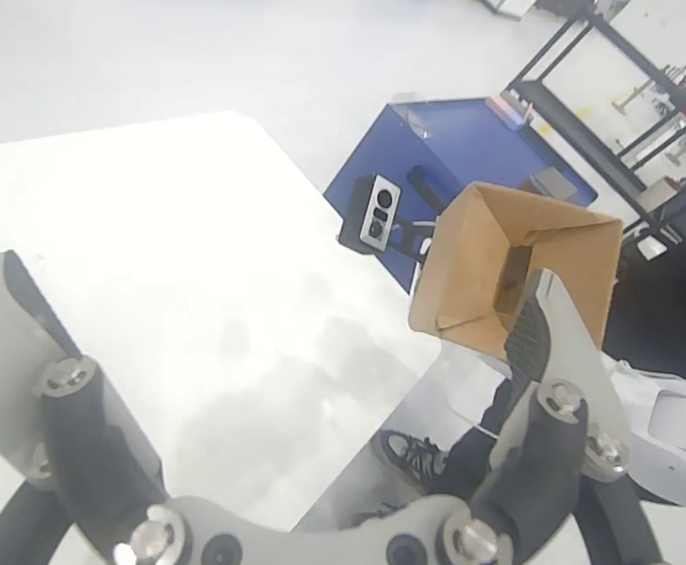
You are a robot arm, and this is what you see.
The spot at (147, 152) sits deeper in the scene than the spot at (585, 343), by 21.6in.
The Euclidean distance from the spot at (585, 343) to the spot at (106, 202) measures 24.2in.
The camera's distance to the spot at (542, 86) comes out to 74.4in.
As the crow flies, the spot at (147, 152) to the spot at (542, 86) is 72.2in.
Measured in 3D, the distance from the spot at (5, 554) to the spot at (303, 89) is 101.5in.
